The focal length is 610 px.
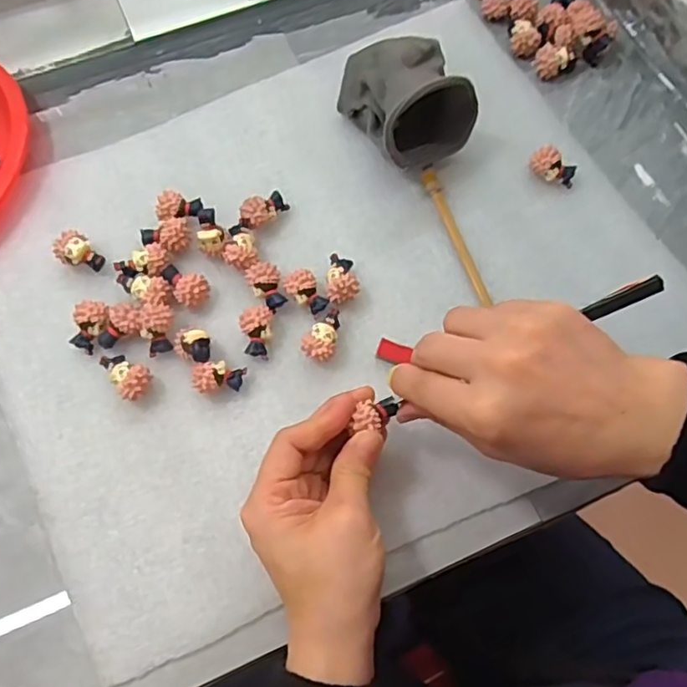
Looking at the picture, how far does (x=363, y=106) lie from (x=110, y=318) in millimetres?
213

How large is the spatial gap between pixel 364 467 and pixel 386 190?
0.654ft

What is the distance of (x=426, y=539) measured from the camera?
1.099ft

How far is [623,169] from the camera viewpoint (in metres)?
0.425

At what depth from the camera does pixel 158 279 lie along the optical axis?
1.213ft

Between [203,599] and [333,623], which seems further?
[203,599]

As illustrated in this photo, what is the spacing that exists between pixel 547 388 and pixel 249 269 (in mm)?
195

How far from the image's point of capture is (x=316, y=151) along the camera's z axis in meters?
0.423

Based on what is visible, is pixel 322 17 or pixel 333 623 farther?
pixel 322 17

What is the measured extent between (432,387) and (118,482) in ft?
0.611

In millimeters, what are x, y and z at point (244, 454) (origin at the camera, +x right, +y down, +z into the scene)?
(-56, 63, 347)

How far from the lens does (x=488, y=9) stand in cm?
47.1

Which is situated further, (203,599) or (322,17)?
(322,17)

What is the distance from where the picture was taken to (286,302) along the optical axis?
375 millimetres

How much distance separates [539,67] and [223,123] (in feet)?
0.769

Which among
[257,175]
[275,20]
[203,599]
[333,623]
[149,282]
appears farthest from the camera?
[275,20]

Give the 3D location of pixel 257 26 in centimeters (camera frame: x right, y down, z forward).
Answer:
(-6.7, -24.7, 47.7)

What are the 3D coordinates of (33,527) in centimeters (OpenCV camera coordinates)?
(-16.9, 10.1, 33.5)

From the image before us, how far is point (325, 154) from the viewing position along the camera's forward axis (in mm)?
423

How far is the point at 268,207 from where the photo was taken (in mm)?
389

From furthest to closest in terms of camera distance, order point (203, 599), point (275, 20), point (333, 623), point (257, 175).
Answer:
point (275, 20) → point (257, 175) → point (203, 599) → point (333, 623)

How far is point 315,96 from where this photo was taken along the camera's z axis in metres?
0.441

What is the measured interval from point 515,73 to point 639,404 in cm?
29.8
